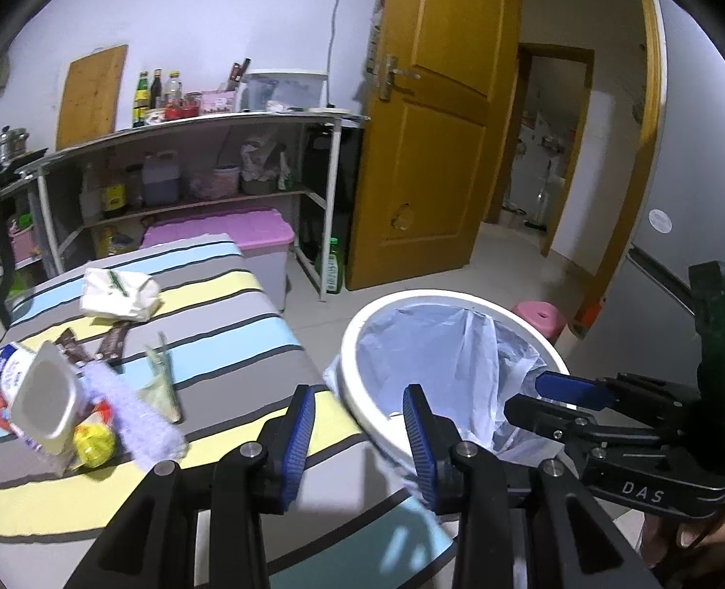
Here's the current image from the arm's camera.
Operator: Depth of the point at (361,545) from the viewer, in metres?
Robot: About 0.124 metres from the camera.
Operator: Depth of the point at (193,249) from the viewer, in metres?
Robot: About 0.385 metres from the camera.
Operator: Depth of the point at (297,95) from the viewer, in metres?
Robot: About 0.921 metres from the camera.
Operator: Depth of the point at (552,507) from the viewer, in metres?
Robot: About 0.045 metres from the camera.
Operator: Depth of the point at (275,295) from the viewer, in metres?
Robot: About 1.040 metres from the camera.
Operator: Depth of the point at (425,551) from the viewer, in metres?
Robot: About 0.122 metres from the camera.
